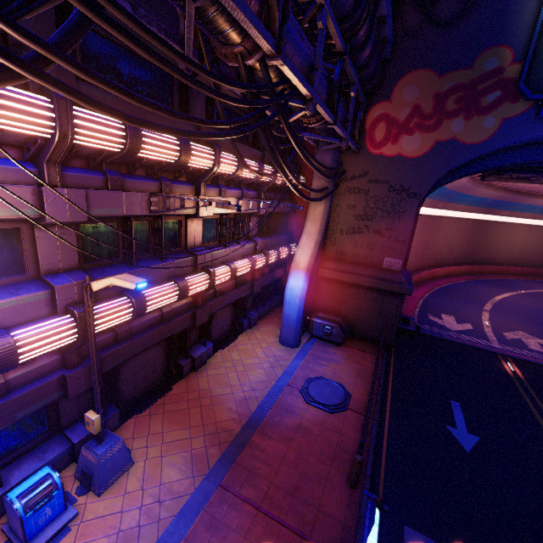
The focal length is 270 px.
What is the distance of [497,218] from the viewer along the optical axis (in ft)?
127

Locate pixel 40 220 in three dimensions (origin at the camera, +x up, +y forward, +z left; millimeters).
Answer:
(1151, 6086, 5183)

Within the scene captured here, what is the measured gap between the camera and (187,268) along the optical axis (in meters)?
10.6

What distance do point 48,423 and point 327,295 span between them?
1396 cm

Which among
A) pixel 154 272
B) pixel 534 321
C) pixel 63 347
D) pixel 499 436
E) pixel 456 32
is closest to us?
pixel 63 347

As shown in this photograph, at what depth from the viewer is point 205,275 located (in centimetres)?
1096

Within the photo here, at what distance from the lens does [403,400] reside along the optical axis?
1216 centimetres

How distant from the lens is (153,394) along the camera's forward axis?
420 inches

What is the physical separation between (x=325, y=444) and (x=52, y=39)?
451 inches

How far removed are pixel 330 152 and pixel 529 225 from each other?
1706 inches

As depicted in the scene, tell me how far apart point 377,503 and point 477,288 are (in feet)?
107

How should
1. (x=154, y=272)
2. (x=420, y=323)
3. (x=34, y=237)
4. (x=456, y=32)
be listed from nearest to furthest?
(x=34, y=237), (x=154, y=272), (x=456, y=32), (x=420, y=323)

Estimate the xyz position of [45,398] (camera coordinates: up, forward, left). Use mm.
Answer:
(-3192, 6832, 5690)

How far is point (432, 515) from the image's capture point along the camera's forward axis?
7.66 m

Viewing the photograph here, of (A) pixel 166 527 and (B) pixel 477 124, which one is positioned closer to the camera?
(A) pixel 166 527

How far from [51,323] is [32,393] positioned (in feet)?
6.21

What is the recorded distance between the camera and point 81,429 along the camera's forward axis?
26.3ft

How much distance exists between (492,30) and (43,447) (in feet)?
74.0

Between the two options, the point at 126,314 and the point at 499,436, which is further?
the point at 499,436

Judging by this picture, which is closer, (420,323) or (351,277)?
(351,277)

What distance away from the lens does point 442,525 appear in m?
7.44

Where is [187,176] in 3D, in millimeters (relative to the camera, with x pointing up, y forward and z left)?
(3582, 10188, 3168)

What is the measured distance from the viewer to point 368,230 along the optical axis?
15.8 m
